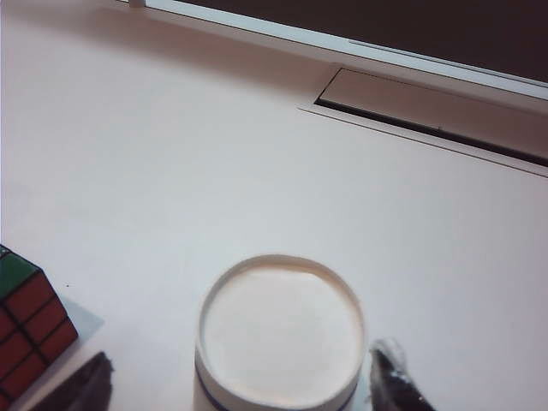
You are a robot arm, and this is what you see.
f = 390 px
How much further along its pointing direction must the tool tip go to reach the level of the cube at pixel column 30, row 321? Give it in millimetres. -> Something like 52 millimetres.
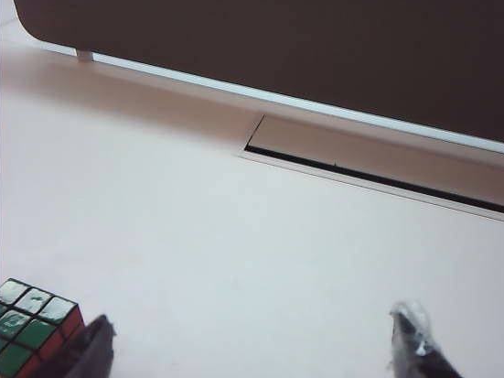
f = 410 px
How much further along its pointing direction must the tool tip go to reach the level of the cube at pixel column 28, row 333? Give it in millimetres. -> Something like 102 millimetres.
